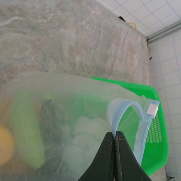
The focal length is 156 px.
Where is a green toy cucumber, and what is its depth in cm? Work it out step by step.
Location: (26, 129)
Opposite edges: (17, 95), (35, 168)
Apparent size = √((35 - 17)² + (168 - 95)²) = 75 px
Physical size ≈ 13.5 cm
Distance = focal length · physical size / apparent size = 156 · 13.5 / 75 = 28.1 cm
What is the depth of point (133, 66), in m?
0.690
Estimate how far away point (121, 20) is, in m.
0.710
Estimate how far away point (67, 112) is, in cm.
29.4
